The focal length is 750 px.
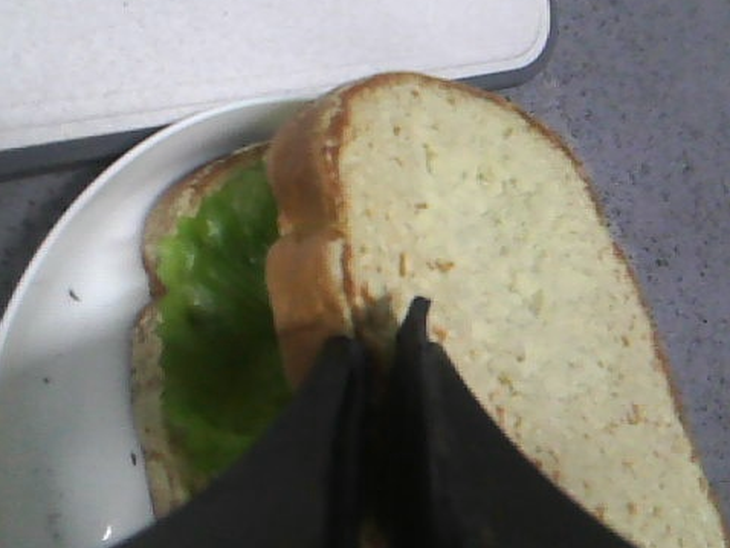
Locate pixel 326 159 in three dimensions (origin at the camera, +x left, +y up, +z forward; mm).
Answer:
(7, 21, 137)

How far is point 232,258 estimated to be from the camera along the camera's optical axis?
0.540 ft

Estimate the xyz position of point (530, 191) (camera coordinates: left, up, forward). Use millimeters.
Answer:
(-40, 20, 178)

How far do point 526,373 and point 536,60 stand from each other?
17.1 centimetres

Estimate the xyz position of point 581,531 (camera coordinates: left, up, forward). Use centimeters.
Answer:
(-2.0, -2.4, 7.1)

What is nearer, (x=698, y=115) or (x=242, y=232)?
(x=242, y=232)

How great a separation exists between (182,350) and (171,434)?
0.017m

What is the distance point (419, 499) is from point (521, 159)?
11.0 cm

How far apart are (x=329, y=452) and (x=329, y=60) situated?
0.165 meters

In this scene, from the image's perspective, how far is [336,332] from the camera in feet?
0.414

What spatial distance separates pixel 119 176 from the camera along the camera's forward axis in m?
0.166

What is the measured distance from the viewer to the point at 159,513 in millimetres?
165

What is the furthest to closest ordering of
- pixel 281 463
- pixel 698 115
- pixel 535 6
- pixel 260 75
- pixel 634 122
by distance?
1. pixel 698 115
2. pixel 634 122
3. pixel 535 6
4. pixel 260 75
5. pixel 281 463

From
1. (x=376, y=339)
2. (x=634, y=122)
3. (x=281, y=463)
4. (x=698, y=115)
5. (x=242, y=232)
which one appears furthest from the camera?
(x=698, y=115)

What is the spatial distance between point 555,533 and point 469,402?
3.3cm

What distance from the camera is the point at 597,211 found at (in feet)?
0.635

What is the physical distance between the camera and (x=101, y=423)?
0.553 feet

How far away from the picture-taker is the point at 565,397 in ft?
0.536

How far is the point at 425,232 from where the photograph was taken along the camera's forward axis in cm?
15.1

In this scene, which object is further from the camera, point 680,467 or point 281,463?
point 680,467

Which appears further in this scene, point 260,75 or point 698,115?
point 698,115

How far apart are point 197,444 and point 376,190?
0.208ft

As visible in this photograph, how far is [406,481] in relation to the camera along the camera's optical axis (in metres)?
0.102
